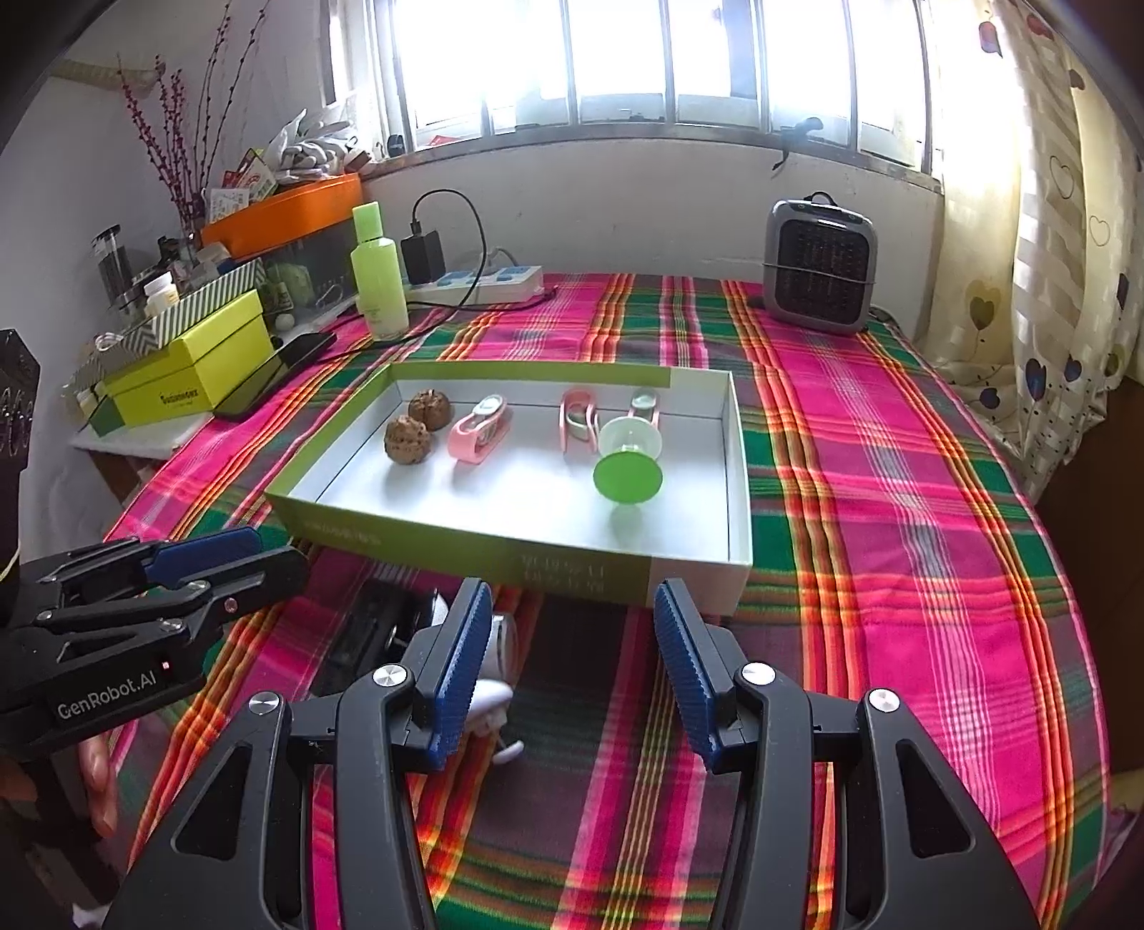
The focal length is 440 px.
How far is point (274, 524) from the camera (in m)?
0.234
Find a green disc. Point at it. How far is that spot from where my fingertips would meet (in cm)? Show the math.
Where the fingertips would meet: at (572, 601), depth ≈ 12.9 cm
Green disc: at (629, 476), depth ≈ 21.1 cm
Ahead = object depth - fingertip depth = 21.1 - 12.9 = 8.2 cm
Right of the fingertips ≈ 2.8 cm
Down from the fingertips ≈ -3.9 cm
Straight-line distance = sqrt(ahead^2 + right^2 + down^2) = sqrt(8.2^2 + 2.8^2 + (-3.9)^2) = 9.5 cm
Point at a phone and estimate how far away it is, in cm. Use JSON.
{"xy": [307, 347], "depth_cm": 42.3}
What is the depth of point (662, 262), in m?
0.596
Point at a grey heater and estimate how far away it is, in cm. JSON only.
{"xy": [820, 247], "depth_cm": 33.1}
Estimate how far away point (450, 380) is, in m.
0.301
